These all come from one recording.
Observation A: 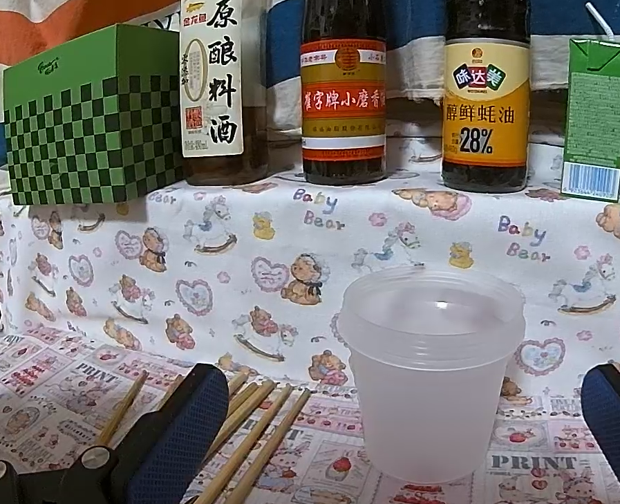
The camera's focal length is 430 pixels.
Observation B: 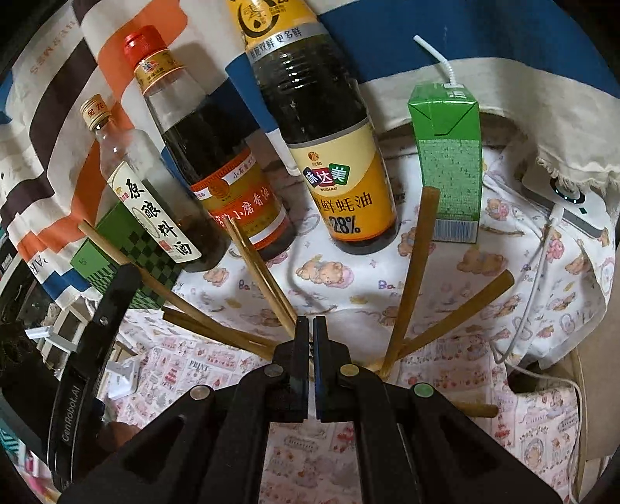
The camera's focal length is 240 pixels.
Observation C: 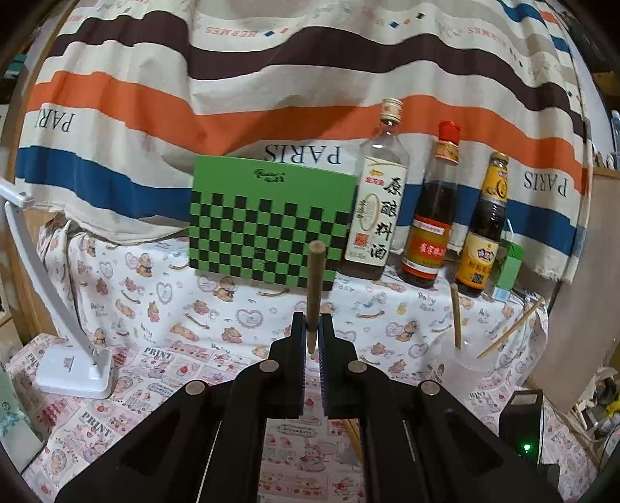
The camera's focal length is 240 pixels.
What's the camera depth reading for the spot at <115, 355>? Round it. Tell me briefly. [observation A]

Depth: 36 centimetres.

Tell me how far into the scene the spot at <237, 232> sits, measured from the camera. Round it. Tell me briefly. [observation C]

Roughly 25 centimetres.

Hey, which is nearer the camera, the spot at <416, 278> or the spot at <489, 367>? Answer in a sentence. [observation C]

The spot at <489, 367> is closer.

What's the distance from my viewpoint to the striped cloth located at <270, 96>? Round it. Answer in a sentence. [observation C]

Its depth is about 25 centimetres.

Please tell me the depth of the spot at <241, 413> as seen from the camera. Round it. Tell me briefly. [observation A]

28 centimetres from the camera.

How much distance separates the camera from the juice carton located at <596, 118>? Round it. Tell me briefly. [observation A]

21 centimetres, roughly.

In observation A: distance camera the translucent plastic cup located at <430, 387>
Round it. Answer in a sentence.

It's about 18 centimetres away.

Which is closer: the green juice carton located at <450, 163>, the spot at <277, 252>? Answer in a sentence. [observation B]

That's the green juice carton located at <450, 163>.

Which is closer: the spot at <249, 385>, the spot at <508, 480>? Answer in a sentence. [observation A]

The spot at <508, 480> is nearer the lens.

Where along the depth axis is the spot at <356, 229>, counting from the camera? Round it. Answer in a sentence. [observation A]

It's roughly 27 centimetres from the lens.

